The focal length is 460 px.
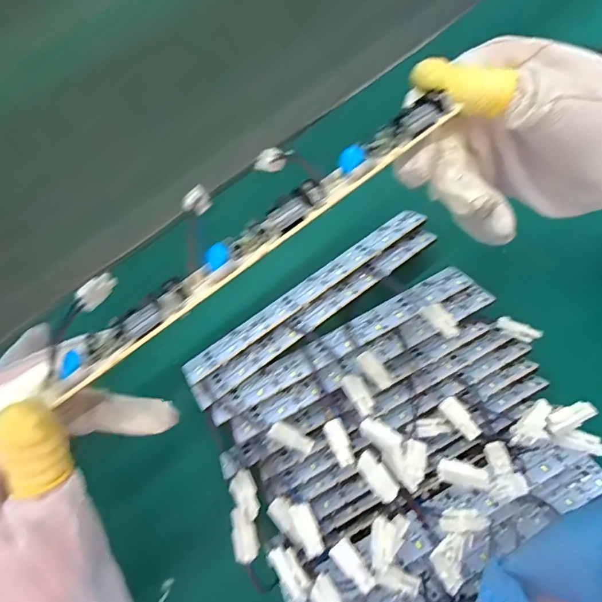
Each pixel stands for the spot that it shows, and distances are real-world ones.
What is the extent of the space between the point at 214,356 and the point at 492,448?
175 mm

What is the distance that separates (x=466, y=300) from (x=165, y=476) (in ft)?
0.857

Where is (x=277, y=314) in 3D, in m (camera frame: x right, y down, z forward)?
(-0.016, 0.009, 0.306)

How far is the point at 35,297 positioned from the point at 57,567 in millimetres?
341

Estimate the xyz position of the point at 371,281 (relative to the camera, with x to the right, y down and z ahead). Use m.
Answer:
(0.048, -0.013, 0.308)

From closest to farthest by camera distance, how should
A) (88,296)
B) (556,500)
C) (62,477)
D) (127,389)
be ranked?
(62,477)
(88,296)
(556,500)
(127,389)

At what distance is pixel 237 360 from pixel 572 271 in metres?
0.276

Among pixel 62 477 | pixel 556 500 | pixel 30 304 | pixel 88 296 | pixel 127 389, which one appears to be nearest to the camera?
pixel 62 477

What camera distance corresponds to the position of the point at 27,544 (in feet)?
0.512

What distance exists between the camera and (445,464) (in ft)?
0.802

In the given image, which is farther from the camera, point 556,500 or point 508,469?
point 556,500

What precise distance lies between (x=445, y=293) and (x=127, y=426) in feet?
0.702

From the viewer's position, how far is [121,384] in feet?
1.166

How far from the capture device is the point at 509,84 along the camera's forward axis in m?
0.187

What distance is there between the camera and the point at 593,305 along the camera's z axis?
0.368 meters

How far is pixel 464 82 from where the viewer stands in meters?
0.189

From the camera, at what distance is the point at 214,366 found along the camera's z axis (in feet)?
0.973

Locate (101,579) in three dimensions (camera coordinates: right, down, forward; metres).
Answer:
(-0.080, 0.111, 0.183)

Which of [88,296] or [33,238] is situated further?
[33,238]

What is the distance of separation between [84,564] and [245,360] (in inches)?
6.05

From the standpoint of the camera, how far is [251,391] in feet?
0.980

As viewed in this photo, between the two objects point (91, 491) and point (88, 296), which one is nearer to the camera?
point (88, 296)

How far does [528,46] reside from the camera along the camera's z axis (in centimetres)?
19.8
